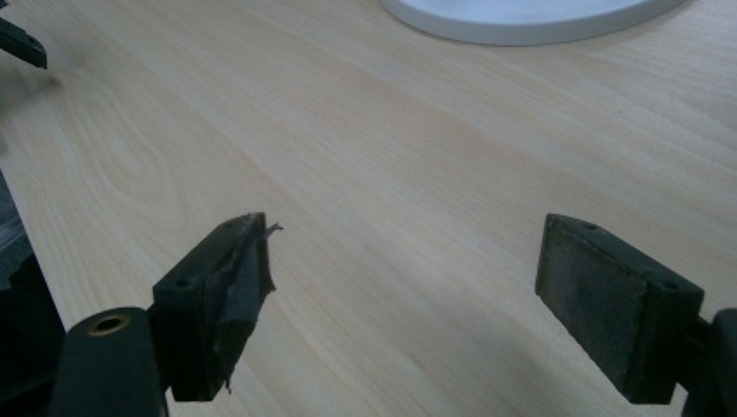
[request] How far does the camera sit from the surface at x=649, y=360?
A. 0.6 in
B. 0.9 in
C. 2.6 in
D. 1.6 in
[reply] C
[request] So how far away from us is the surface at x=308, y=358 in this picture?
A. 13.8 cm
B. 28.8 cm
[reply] A
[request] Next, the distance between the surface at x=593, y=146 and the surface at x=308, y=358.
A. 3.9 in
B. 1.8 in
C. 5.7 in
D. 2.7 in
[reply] C
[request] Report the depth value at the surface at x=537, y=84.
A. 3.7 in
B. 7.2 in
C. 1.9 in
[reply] B
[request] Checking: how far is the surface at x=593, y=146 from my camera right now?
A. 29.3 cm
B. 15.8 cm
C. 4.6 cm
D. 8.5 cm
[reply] B
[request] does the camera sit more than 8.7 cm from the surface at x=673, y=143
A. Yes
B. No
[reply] A
